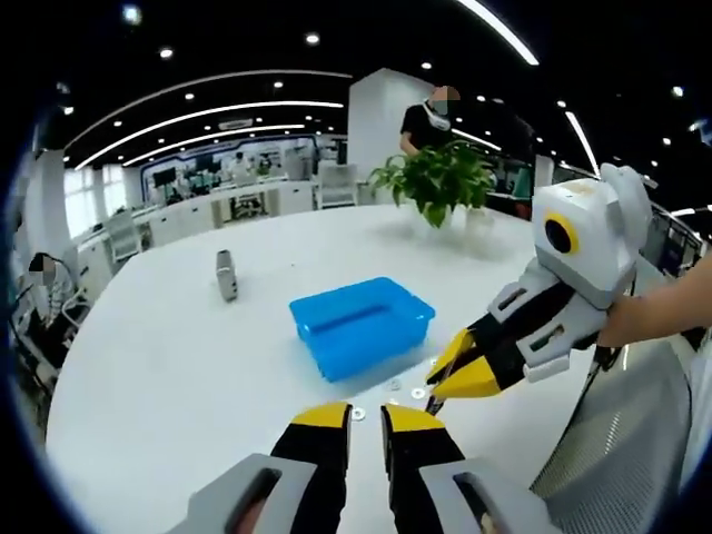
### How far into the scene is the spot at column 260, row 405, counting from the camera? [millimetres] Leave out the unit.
223

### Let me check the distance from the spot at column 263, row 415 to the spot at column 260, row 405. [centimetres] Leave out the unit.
1.4

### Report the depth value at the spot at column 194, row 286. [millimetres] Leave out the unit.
439

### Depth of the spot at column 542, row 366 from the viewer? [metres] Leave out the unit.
0.106

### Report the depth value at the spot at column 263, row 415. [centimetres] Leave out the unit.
21.3

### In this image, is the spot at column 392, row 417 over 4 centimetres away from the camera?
yes

